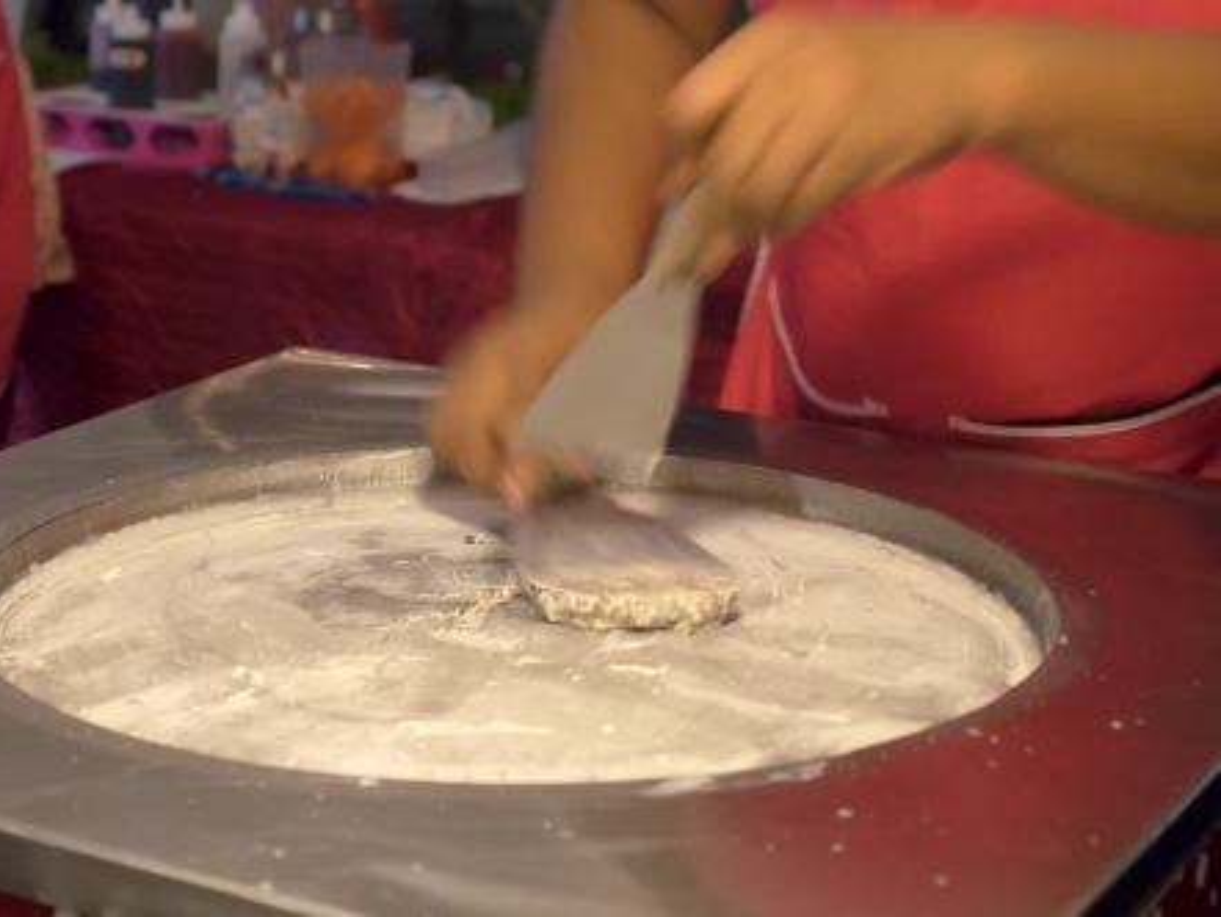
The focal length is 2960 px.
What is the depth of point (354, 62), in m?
2.770
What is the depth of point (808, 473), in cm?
152.6
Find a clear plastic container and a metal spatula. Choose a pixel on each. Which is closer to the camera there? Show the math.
Clear plastic container: pixel (354, 109), depth ≈ 272.0 cm
Metal spatula: pixel (625, 368), depth ≈ 139.4 cm
Comparison: 139.4 < 272.0
Closer: metal spatula
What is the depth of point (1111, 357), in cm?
155.5
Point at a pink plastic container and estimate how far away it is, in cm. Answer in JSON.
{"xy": [133, 133], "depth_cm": 285.3}
